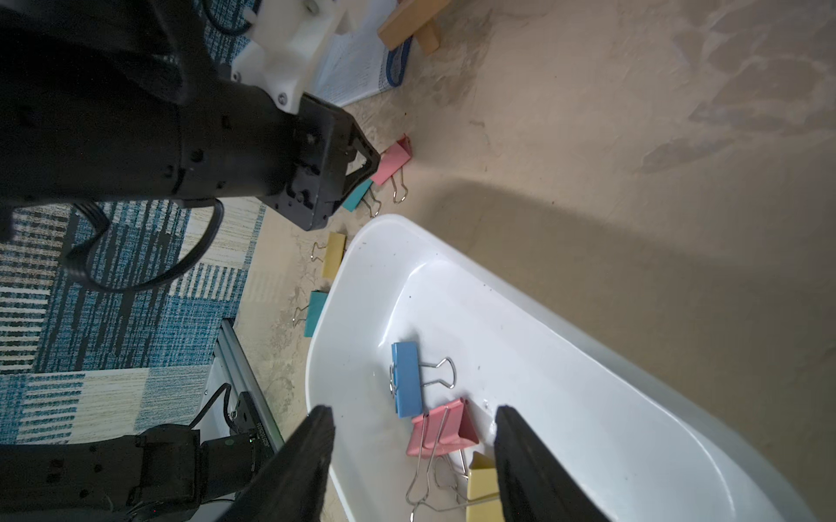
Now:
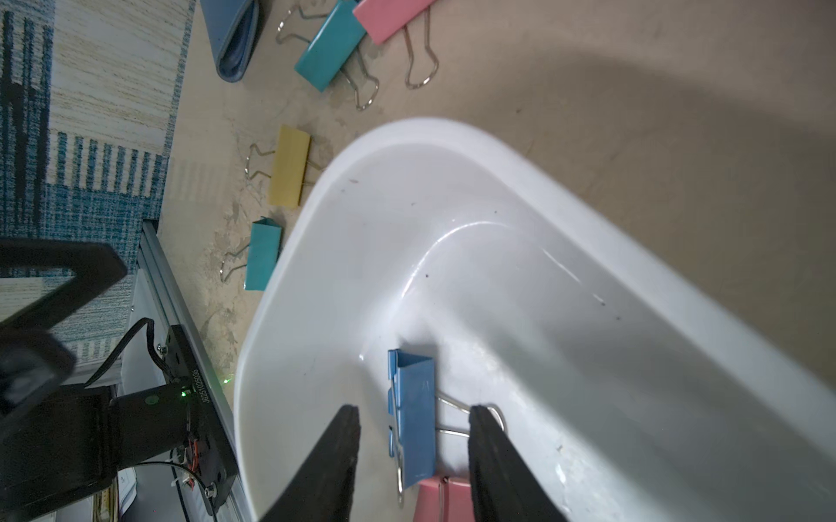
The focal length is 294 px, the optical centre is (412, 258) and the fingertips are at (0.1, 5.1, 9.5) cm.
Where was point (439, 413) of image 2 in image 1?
[422, 375]
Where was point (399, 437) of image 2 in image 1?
[398, 397]
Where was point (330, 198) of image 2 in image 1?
[354, 253]
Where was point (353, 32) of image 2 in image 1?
[367, 181]
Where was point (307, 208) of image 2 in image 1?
[342, 264]
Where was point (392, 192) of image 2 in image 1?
[381, 248]
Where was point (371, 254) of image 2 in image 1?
[375, 284]
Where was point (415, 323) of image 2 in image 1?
[405, 325]
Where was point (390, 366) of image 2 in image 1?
[393, 353]
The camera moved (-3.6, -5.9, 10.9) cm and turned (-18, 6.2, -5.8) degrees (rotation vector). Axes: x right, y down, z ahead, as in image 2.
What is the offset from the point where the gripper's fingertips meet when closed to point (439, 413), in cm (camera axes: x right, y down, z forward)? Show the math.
Same point in image 1: (422, 375)
Lens distortion: small
Corrected for the turn = (422, 375) rotated by (18, -6.2, 5.8) degrees = (384, 276)
Disparity in y = 276 - 413 = -137 px
Pixels from centre = 276 - 258 = 18 px
Depth = (focal length * move down - pixels from centre * move ahead) / disparity = (294 * (-5.9) - 18 * 10.9) / (-137) = (-1734.6 - 196.2) / (-137) = -1930.8 / (-137) = 14.1 cm
Right of the camera ~ 1.3 cm
Down from the camera ~ 7.0 cm
From the fingertips = (right, down, depth) - fingertips = (1.3, 7.0, 14.1) - (0.1, 5.1, 9.5) = (1.2, 1.9, 4.6) cm
Is that point where the fingertips would close? no
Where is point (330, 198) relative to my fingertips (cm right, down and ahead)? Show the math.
Same point in image 1: (354, 253)
Lens distortion: small
Corrected for the turn = (354, 253) rotated by (18, -6.2, 5.8) degrees = (321, 147)
Disparity in y = 147 - 198 = -51 px
Pixels from centre = 147 - 258 = -111 px
Depth = (focal length * move down - pixels from centre * move ahead) / disparity = (294 * (-5.9) - (-111) * 10.9) / (-51) = (-1734.6 - (-1209.9)) / (-51) = -524.7 / (-51) = 10.3 cm
Right of the camera ~ -2.8 cm
Down from the camera ~ -1.9 cm
From the fingertips = (right, down, depth) - fingertips = (-2.8, -1.9, 10.3) - (0.1, 5.1, 9.5) = (-2.9, -7.0, 0.8) cm
Is that point where the fingertips would close? no
